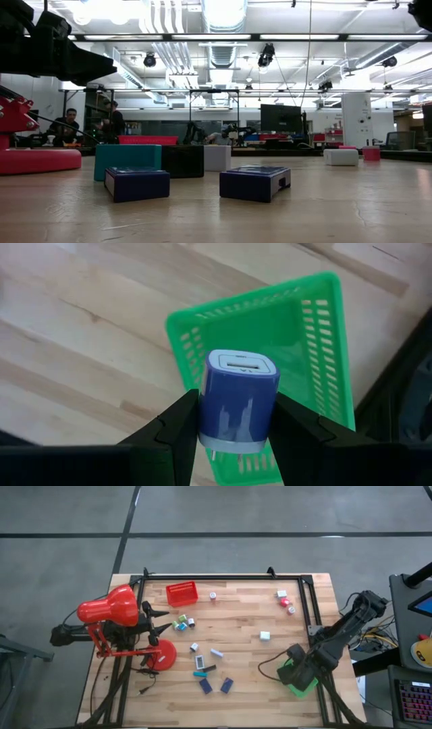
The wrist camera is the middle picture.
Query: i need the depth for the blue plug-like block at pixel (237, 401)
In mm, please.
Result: Looks like 81 mm.
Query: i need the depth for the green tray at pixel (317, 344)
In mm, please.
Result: Looks like 189 mm.
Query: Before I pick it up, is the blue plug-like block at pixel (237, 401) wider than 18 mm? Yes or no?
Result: yes
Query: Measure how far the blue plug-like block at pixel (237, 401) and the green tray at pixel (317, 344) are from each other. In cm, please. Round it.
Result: Looks like 14 cm.
